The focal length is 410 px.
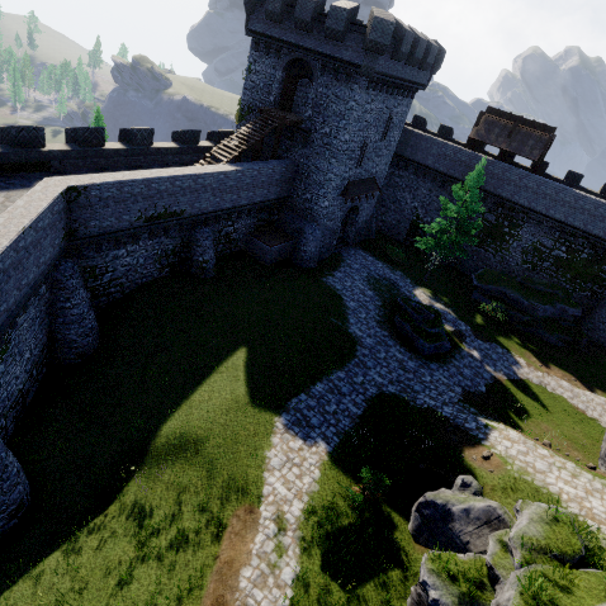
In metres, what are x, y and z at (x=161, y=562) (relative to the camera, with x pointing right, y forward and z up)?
(-4.55, 14.17, -8.30)

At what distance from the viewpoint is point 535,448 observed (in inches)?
685

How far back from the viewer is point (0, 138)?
1882 cm

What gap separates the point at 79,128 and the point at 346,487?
823 inches

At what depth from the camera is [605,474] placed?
16708mm

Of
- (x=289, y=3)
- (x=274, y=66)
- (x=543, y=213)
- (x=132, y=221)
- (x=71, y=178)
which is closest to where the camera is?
(x=71, y=178)

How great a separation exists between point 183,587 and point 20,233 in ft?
40.5

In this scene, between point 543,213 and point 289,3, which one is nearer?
point 289,3

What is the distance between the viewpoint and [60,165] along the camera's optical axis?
65.9 feet

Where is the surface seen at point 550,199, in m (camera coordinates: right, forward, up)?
(20.58, 32.29, 8.65)

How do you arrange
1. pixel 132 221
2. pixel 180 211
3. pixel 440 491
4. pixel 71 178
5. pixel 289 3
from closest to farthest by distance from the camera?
pixel 440 491
pixel 71 178
pixel 132 221
pixel 180 211
pixel 289 3

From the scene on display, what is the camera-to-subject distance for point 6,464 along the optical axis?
13.9 metres

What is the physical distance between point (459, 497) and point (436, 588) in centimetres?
347

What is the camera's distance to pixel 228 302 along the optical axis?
24.8 m

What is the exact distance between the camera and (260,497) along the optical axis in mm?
15672

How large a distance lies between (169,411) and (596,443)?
73.0 feet

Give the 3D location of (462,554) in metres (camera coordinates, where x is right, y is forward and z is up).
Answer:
(5.00, 13.30, -7.77)

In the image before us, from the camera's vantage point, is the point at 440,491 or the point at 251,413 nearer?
the point at 440,491

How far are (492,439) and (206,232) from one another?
1891 cm

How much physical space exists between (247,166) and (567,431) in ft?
79.1

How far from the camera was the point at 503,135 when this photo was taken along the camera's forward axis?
110 feet

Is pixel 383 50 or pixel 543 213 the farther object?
pixel 543 213

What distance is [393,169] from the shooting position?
39513mm
